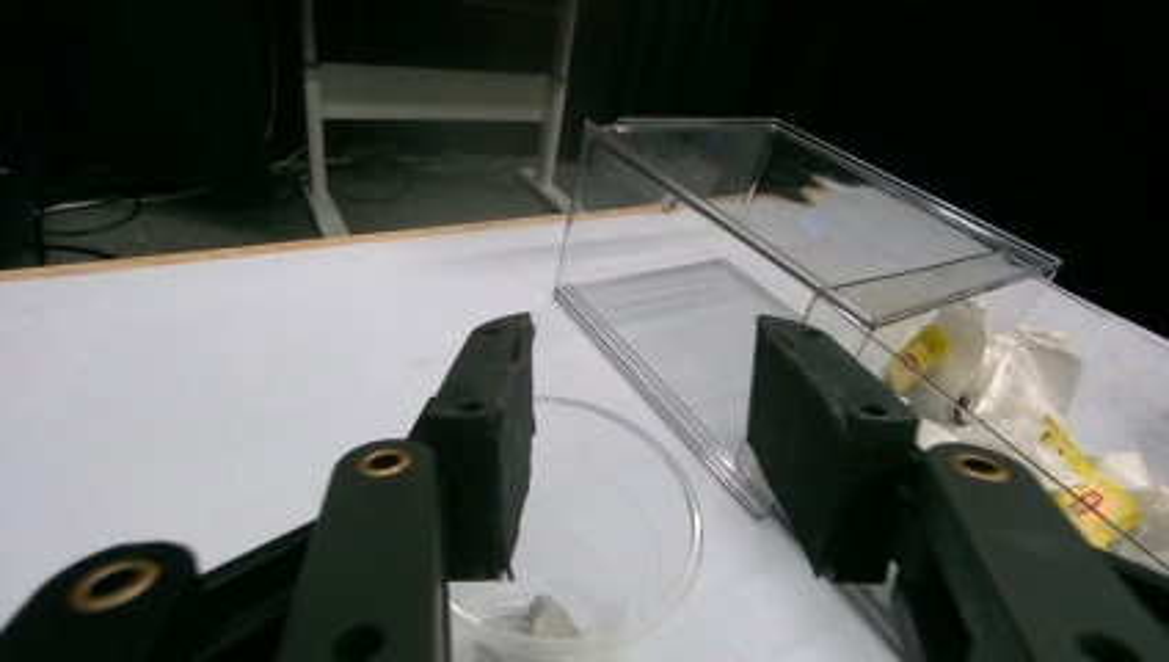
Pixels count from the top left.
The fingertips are 0.138 m off the table.
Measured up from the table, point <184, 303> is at 0.000 m.
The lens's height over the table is 0.207 m.
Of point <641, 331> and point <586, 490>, point <586, 490> is lower.
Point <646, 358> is 0.020 m above the table.
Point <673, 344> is 0.040 m above the table.
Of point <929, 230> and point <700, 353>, point <700, 353> is lower.
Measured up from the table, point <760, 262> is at 0.103 m.
